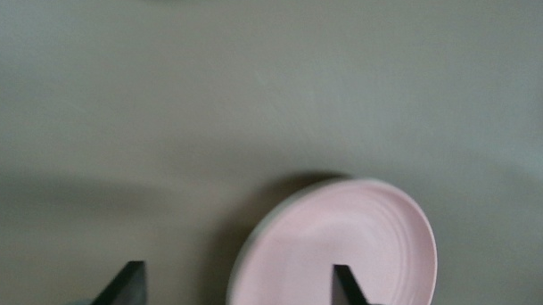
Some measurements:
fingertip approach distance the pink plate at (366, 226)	12.5 cm
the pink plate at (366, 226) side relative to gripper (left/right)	Right
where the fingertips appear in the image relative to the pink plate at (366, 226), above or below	Below
